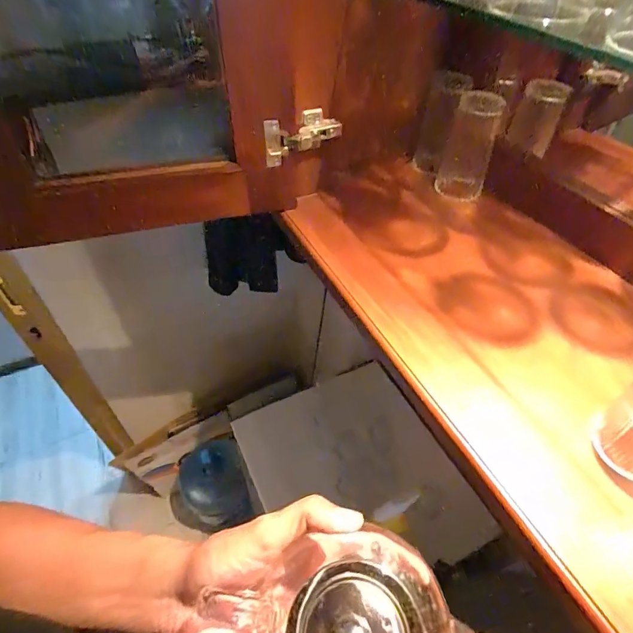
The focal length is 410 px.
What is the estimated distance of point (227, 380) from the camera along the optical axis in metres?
1.345

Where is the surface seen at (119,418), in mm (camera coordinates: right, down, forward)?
(-631, 327, 1320)

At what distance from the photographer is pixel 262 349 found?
1293 mm

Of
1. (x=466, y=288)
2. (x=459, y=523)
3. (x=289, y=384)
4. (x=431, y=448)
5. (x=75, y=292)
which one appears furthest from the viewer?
(x=289, y=384)

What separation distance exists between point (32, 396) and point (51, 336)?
0.777m

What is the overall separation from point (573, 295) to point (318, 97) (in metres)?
0.397

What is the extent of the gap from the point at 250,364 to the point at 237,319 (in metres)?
0.202

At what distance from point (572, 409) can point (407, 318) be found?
0.191 m

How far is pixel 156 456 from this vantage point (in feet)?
4.723

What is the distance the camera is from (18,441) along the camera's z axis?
170.8 cm

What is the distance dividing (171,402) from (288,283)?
0.596 m

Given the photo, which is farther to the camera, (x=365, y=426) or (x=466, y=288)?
(x=365, y=426)

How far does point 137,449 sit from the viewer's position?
1379mm

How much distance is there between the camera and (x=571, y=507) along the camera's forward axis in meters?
0.399

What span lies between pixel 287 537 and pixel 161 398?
47.20 inches

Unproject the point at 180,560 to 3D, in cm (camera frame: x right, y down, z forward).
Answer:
(-8.4, 15.1, 25.4)

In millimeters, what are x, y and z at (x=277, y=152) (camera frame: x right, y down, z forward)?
(-51, -215, 543)

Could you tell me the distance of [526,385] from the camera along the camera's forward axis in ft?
1.443

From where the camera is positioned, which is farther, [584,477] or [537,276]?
[537,276]

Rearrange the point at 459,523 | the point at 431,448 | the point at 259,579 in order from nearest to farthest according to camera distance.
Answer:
the point at 259,579 → the point at 459,523 → the point at 431,448

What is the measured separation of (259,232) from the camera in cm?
90.0

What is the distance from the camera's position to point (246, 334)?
4.056ft

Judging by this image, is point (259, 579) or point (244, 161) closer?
point (259, 579)
